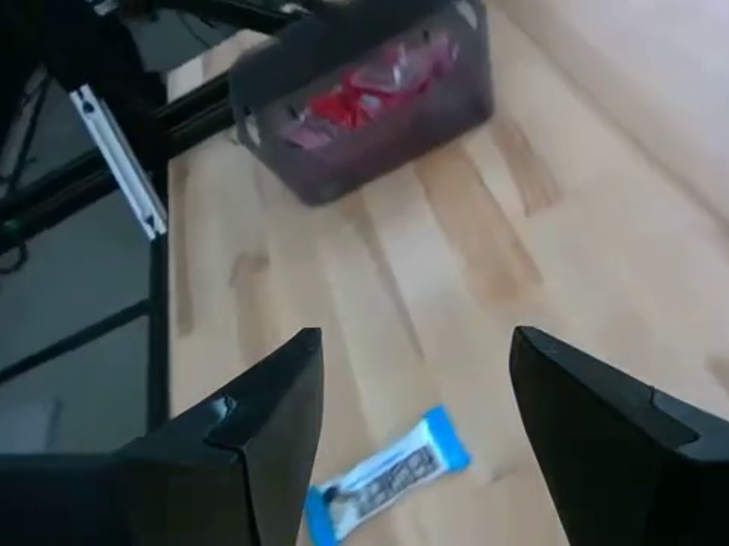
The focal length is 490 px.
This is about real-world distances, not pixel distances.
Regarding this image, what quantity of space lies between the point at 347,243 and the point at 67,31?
0.313 meters

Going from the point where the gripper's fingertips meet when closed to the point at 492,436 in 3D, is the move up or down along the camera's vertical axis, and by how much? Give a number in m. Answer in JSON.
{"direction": "down", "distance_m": 0.070}

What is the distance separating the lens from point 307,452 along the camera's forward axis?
8.8cm

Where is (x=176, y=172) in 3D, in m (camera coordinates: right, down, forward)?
(-0.196, -0.106, 0.525)

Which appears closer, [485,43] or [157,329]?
[485,43]

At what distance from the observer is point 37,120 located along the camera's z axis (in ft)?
9.850

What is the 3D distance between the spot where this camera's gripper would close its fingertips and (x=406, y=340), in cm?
20.6

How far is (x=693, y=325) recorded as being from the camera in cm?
24.9

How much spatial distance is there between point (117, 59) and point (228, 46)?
191mm

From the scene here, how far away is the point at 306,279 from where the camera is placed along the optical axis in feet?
1.224

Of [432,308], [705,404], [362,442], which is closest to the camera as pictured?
[705,404]

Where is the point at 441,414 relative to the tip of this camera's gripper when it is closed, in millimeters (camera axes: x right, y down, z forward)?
(27, 61, 164)

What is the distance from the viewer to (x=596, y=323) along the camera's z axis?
0.886 feet

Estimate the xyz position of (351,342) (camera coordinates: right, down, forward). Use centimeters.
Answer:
(-0.8, 4.6, 32.8)

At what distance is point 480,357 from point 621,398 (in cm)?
22.1

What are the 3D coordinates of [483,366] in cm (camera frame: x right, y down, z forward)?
(6.9, 5.4, 28.4)

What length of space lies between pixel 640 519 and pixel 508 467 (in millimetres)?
203

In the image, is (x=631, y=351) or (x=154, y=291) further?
(x=154, y=291)

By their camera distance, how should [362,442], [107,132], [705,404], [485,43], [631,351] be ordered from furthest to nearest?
[107,132], [485,43], [362,442], [631,351], [705,404]

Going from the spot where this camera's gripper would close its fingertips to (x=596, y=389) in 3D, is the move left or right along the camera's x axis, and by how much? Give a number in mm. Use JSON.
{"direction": "right", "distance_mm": 20}

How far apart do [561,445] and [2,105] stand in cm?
373.3

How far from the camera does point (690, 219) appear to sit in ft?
0.914

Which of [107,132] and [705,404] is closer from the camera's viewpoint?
[705,404]

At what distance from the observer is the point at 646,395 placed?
72mm

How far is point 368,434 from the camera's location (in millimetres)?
290

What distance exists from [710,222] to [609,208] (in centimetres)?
5.5

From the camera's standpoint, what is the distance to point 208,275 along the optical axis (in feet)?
1.377
